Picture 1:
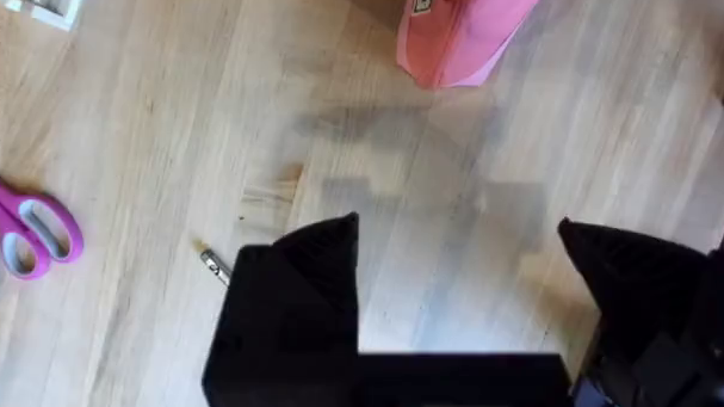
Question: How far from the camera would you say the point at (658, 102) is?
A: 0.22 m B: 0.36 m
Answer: B

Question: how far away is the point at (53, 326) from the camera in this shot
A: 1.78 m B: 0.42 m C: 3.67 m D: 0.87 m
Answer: B

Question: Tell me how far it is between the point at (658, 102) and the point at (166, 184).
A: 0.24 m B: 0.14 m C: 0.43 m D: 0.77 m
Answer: C

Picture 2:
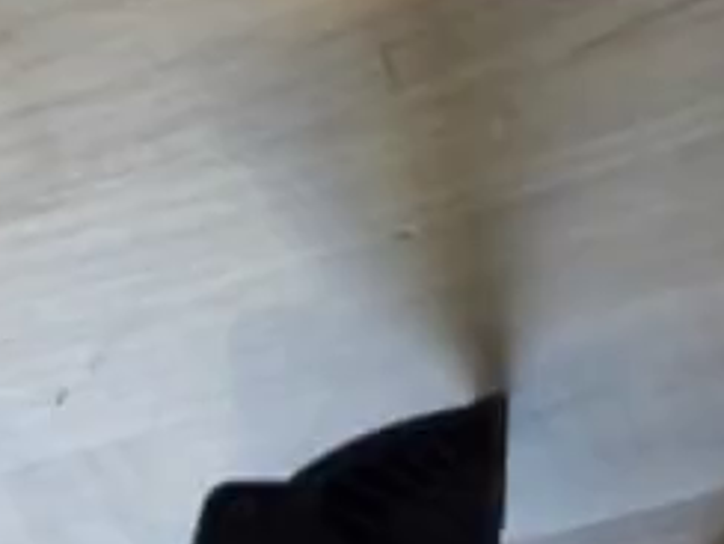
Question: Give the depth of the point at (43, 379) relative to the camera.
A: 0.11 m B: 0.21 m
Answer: B

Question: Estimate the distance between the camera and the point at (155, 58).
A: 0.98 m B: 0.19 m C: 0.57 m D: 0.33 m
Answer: B

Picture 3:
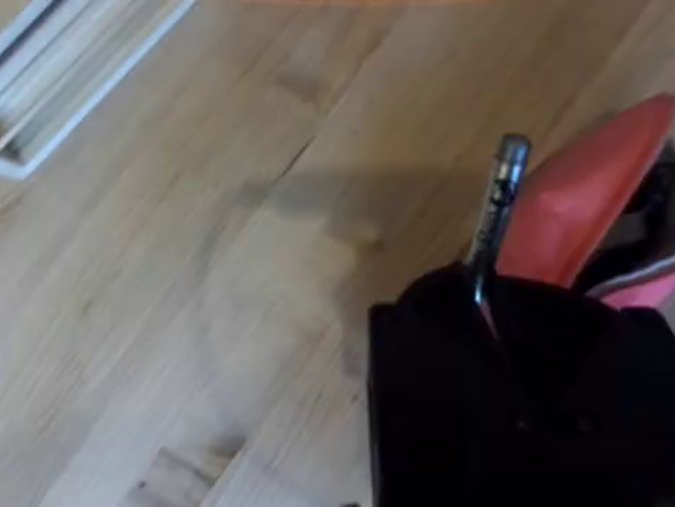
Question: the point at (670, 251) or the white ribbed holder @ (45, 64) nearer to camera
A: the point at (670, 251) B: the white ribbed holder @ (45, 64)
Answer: A

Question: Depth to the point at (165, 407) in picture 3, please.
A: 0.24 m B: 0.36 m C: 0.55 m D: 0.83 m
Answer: B

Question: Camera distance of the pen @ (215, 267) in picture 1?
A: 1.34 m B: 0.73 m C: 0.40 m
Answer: C

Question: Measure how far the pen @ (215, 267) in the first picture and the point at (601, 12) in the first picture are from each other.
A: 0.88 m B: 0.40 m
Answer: B

